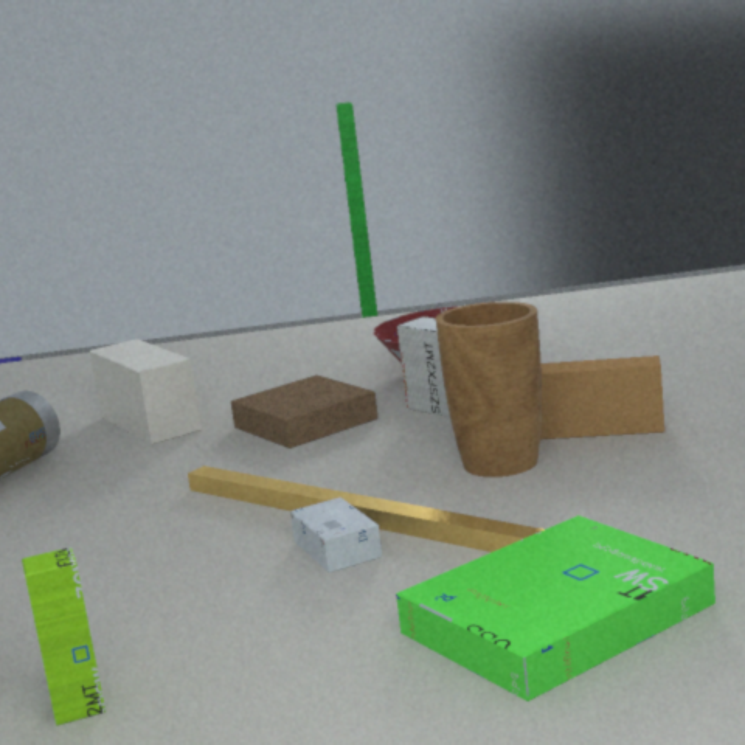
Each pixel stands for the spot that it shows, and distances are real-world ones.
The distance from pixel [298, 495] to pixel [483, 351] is 5.4 inches.
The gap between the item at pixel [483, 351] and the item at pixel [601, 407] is 0.5 inches.
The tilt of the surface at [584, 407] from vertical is 0 deg.
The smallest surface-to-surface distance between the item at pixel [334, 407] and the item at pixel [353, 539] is 6.1 inches.
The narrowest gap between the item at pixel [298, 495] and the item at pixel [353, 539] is 0.3 inches.
